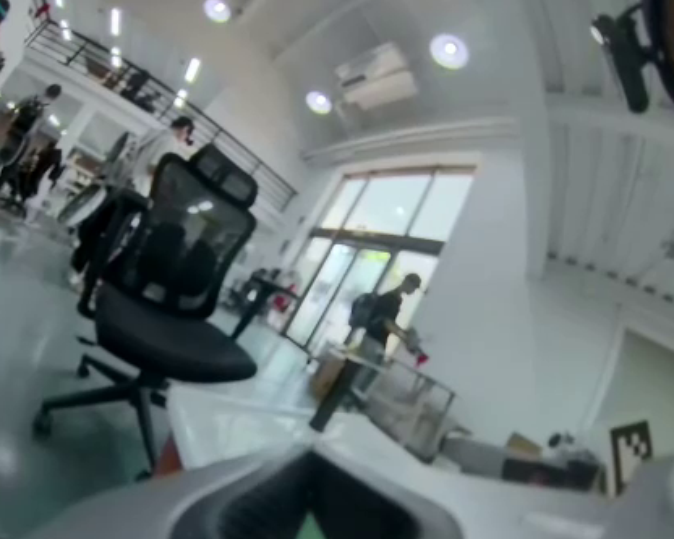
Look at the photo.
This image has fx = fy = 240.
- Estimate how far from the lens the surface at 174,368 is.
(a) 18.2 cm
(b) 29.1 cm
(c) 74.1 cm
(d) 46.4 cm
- d
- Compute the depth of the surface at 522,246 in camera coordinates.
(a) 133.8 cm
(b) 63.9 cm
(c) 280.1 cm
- c
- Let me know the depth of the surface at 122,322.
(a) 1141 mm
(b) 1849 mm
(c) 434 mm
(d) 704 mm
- c
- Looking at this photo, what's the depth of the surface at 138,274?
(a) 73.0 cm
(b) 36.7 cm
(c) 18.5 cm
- a
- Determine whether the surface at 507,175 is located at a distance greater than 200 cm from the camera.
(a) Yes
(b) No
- a
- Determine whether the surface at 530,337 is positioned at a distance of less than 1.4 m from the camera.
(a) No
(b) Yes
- a
